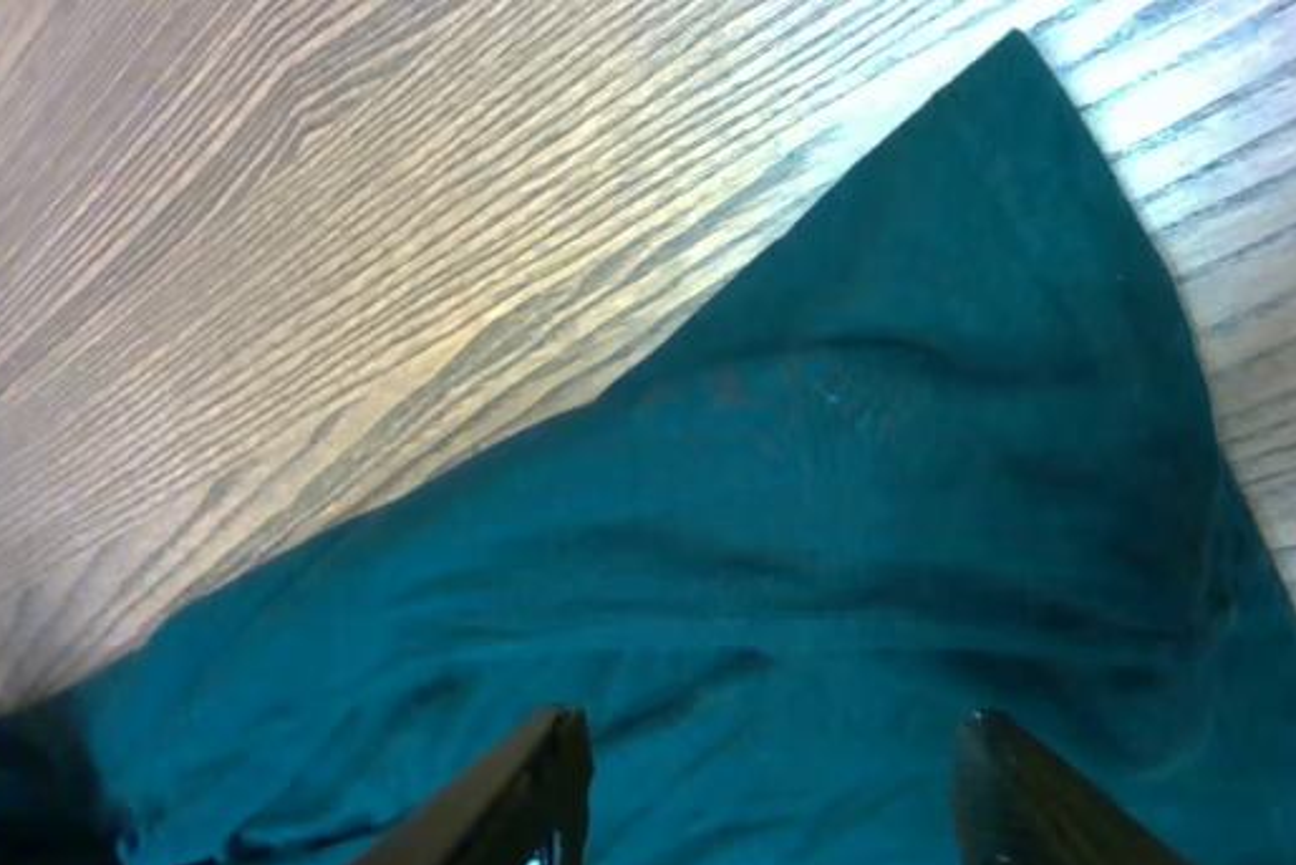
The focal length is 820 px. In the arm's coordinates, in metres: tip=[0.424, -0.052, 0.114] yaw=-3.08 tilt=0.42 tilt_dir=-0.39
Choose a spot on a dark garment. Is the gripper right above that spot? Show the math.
Dark garment: at (883, 520)
Spot straight below the gripper: (948, 484)
Offset right in the image ~ -0.016 m
Offset up in the image ~ -0.011 m
Image right, in the arm's axes = (cos(yaw), sin(yaw)) = (cos(-3.08), sin(-3.08)) = (-0.998, -0.062)
Image up, in the arm's axes = (-sin(yaw), cos(yaw)) = (0.062, -0.998)
Move = offset right * image right + offset up * image up = -0.016 * (-0.998, -0.062) + (-0.011) * (0.062, -0.998) = (0.015, 0.012) m
New position = tip + move = (0.424, -0.052) + (0.015, 0.012) = (0.439, -0.040) m
Distance to move = sqrt(0.015**2 + 0.012**2) = 0.019 m
Lined up (within 0.02 m)? 0.019 < 0.02, so yes
